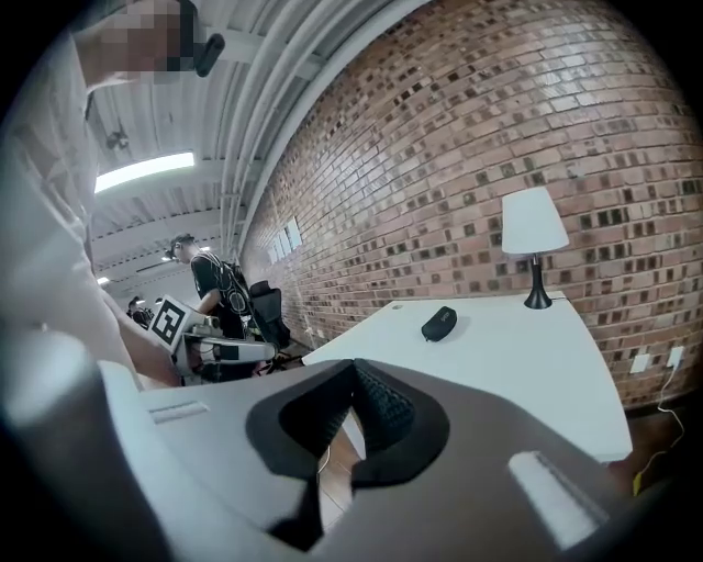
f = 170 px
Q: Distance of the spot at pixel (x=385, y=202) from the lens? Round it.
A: It's 82 cm away.
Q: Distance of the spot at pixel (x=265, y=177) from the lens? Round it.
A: It's 189 cm away.
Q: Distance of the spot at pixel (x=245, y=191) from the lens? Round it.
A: It's 260 cm away.
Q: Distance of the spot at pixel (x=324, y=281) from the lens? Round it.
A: It's 145 cm away.
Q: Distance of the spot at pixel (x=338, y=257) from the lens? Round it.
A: It's 121 cm away.
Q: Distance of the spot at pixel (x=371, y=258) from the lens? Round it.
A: It's 99 cm away.
